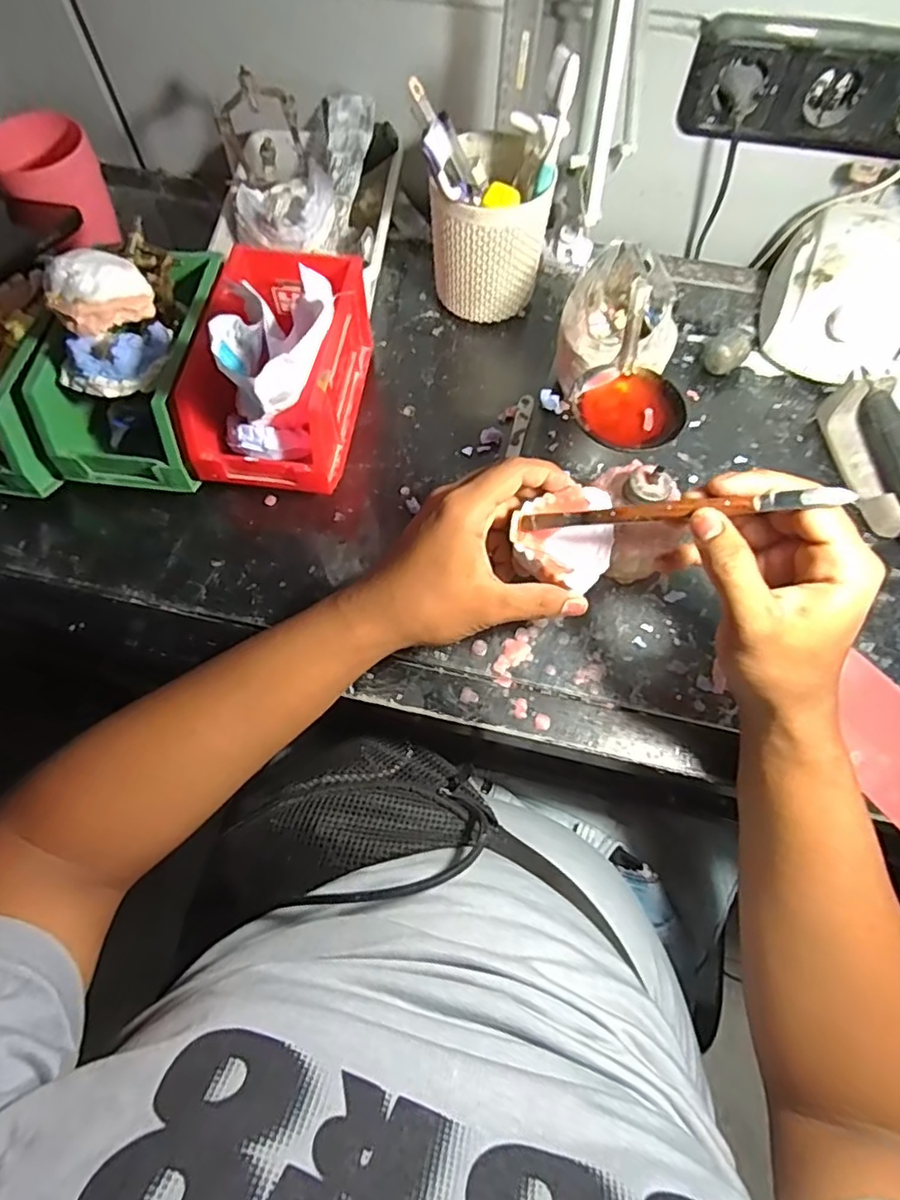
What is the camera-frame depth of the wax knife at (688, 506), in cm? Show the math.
Opposite edges: (519, 523), (857, 496)
Physical size across the line of sight ≈ 18.9 cm
Apparent size = √((857 − 519)² + (523 − 496)²) = 339 px
Focal length ≈ 610 px
Depth = focal length × physical size / apparent size = 610 × 18.9 / 339 = 34.0 cm
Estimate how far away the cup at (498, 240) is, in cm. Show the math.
Opposite edges: (490, 131), (490, 324)
Physical size across the line of sight ≈ 16.5 cm
Apparent size = 324 − 131 = 193 px
Depth = focal length × physical size / apparent size = 610 × 16.5 / 193 = 52.2 cm
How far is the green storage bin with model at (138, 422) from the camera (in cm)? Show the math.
Opposite edges: (179, 253), (179, 494)
Physical size across the line of sight ≈ 17.5 cm
Apparent size = 494 − 253 = 241 px
Depth = focal length × physical size / apparent size = 610 × 17.5 / 241 = 44.3 cm
